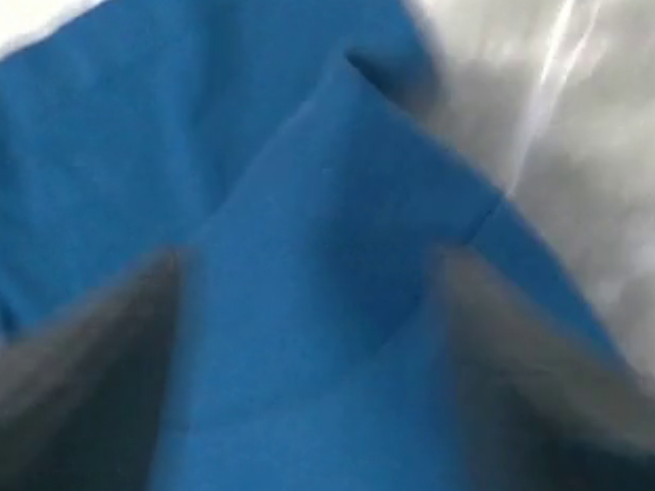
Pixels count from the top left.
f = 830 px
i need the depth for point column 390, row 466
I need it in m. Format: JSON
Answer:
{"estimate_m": 0.254}
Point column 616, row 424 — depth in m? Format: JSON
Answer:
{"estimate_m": 0.074}
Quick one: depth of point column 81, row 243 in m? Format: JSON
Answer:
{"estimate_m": 0.280}
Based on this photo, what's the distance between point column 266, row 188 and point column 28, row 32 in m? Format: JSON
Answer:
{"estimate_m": 0.103}
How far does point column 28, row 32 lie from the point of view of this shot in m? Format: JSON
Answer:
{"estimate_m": 0.276}
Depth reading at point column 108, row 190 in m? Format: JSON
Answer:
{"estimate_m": 0.274}
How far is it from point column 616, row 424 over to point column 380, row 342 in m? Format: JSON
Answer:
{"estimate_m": 0.173}
